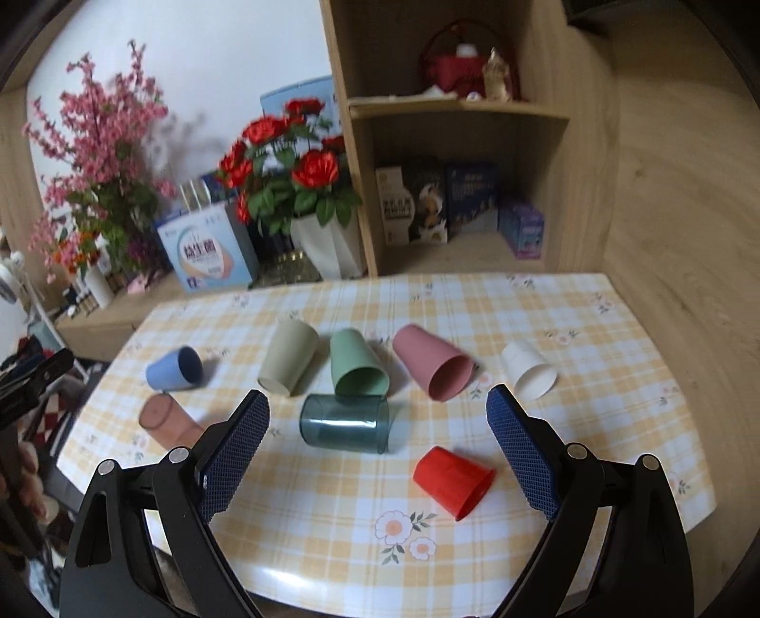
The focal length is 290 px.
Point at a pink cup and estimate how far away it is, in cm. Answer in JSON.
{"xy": [436, 365], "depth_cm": 33.2}
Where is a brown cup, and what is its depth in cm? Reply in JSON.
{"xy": [165, 419], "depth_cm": 28.4}
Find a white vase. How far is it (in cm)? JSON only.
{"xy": [333, 249], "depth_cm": 61.2}
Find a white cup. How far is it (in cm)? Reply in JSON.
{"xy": [531, 376], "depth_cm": 34.3}
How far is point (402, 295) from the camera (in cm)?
57.1
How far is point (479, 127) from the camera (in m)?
0.68
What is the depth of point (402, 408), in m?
0.37
